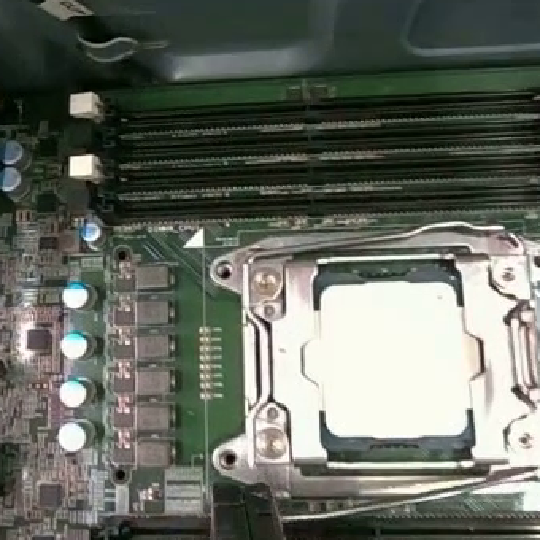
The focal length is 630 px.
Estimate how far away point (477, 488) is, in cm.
17.4
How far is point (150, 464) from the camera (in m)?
0.179
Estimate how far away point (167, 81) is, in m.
0.208
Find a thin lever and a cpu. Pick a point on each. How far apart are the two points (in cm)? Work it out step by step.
Thin lever: pixel (416, 497), depth: about 17.4 cm
Cpu: pixel (397, 350), depth: about 17.6 cm
Gap across the image: about 4.1 cm
Depth gap = 17.6 - 17.4 = 0.2 cm
Distance = sqrt(gap across the image^2 + depth gap^2) = sqrt(4.1^2 + 0.2^2) = 4.1 cm
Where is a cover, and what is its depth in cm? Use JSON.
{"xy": [273, 354], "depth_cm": 18.2}
